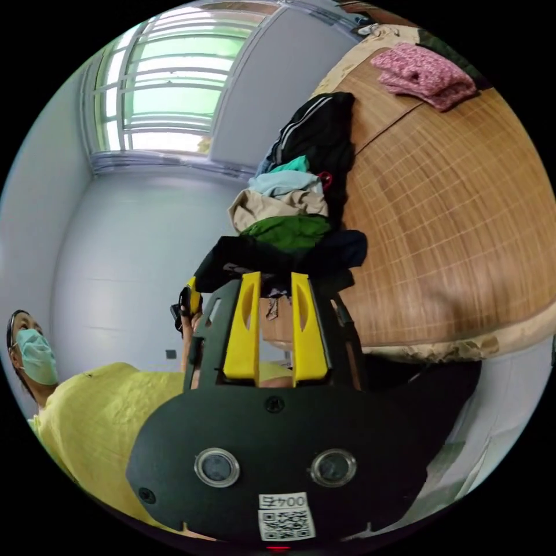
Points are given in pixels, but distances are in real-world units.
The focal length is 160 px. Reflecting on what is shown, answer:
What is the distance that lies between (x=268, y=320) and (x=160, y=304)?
1559 mm

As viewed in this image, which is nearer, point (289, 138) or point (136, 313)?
point (289, 138)

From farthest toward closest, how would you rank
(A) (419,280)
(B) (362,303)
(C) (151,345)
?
(C) (151,345) > (B) (362,303) > (A) (419,280)

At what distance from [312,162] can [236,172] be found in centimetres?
251.0

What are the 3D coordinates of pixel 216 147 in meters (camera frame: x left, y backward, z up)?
(1.032, -2.005, 2.198)

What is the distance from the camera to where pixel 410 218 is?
45.2 centimetres

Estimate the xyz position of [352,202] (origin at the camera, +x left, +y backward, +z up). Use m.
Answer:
(-0.363, -0.694, 0.390)

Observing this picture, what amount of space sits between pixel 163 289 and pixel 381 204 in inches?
98.06

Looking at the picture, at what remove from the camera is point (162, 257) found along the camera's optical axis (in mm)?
1984

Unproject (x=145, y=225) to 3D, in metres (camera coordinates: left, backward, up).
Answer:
(2.083, -1.926, 0.883)

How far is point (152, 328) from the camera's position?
1729 mm

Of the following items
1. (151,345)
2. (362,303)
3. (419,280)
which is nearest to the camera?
(419,280)

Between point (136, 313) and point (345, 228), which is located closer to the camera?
point (345, 228)

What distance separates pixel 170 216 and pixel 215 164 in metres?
1.256

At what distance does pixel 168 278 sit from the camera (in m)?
1.974

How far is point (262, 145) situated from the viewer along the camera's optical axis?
78.31 inches

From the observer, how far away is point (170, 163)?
2.056 metres

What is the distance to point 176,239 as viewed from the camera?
6.980 feet

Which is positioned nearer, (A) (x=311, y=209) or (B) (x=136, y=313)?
(A) (x=311, y=209)

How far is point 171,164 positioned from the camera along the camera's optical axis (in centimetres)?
207.0

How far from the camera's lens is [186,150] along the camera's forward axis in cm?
205.3

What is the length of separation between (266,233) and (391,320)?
0.724 m

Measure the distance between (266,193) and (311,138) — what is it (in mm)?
412
